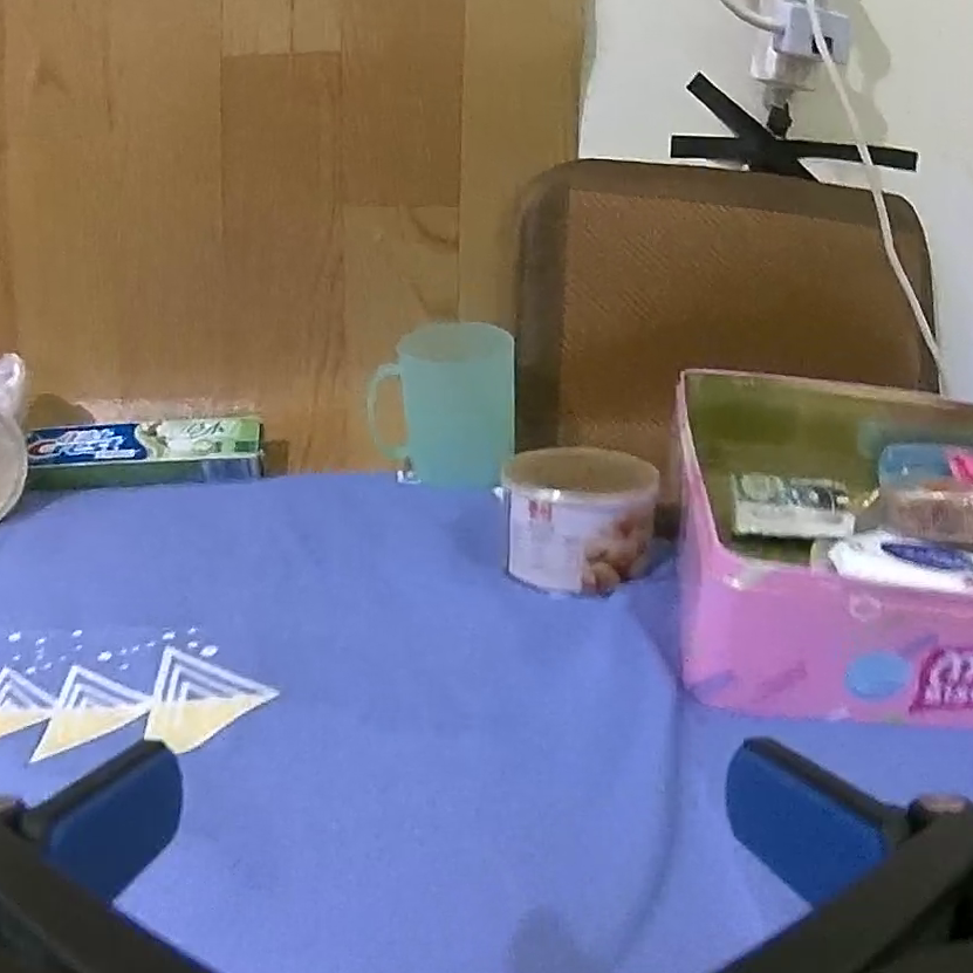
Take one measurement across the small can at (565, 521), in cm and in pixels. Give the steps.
Physical size ≈ 7.5 cm
Opposite edges: (507, 521), (655, 521)
Apparent size = 655 − 507 = 148 px
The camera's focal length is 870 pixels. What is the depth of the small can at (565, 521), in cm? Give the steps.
Distance = focal length × physical size / apparent size = 870 × 7.5 / 148 = 44.1 cm
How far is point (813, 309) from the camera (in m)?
0.62
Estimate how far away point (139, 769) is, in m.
0.11
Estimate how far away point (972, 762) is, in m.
0.30
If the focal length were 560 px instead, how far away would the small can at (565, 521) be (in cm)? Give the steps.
Distance = focal length × physical size / apparent size = 560 × 7.5 / 148 = 28.4 cm
